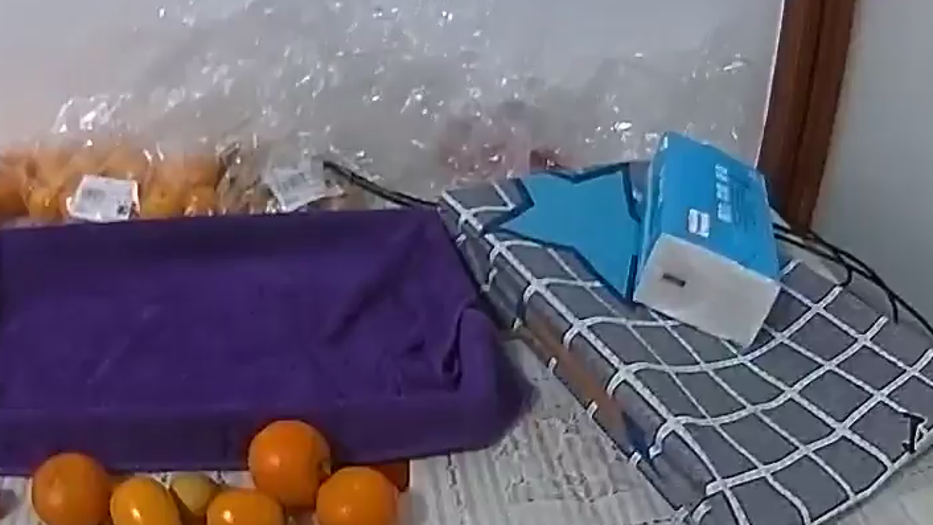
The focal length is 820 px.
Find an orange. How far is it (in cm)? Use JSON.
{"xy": [286, 460], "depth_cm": 38.6}
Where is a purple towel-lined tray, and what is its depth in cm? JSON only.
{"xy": [146, 340], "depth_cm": 50.7}
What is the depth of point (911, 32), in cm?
55.9
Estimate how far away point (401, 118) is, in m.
0.668
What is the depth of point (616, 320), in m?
0.464
